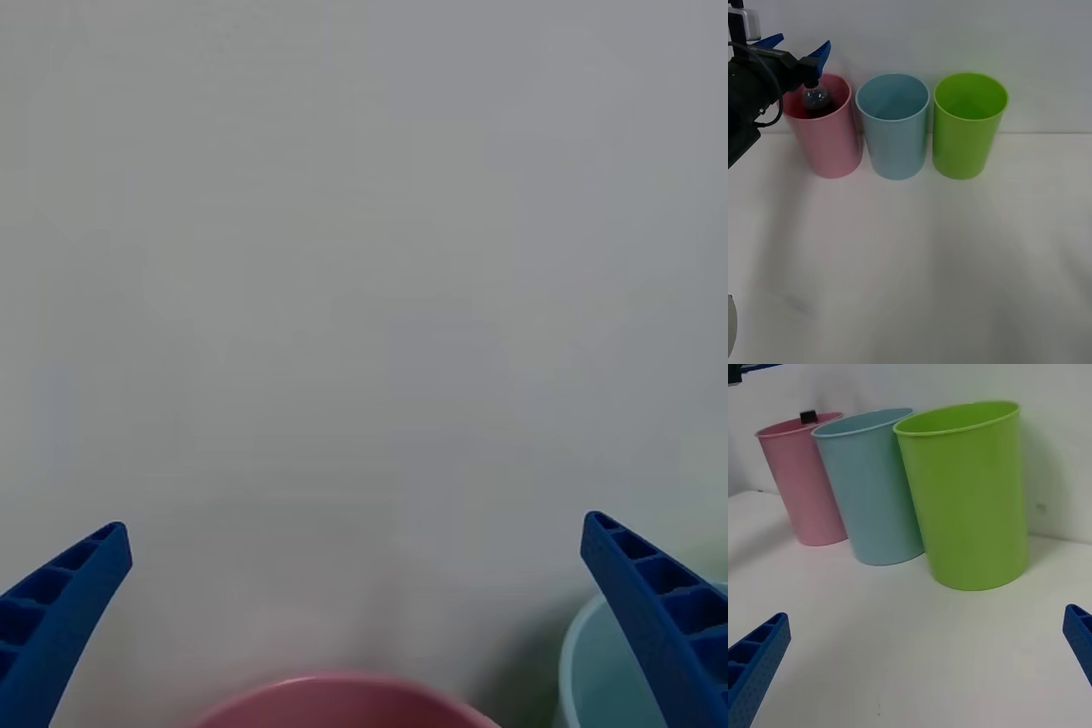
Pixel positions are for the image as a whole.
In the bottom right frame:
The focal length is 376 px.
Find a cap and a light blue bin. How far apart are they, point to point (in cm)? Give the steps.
Cap: at (808, 413), depth ~ 68.7 cm
Light blue bin: at (871, 487), depth ~ 54.3 cm
Offset across the image ~ 20.1 cm
Depth offset = 68.7 - 54.3 = 14.4 cm
Distance = sqrt(offset across the image**2 + depth offset**2) = sqrt(20.1**2 + 14.4**2) = 24.7 cm
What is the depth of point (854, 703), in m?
0.382
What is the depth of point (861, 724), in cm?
36.0
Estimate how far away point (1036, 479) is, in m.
0.571
